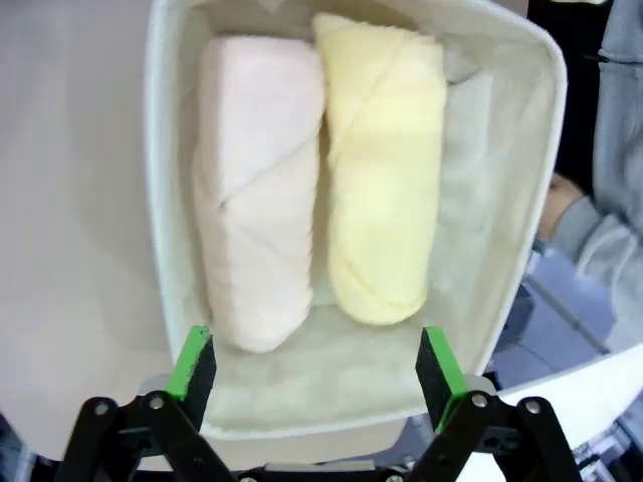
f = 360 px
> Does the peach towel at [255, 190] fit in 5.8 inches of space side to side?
yes
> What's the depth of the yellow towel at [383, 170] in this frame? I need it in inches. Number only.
9
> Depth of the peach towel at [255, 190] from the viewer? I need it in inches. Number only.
8
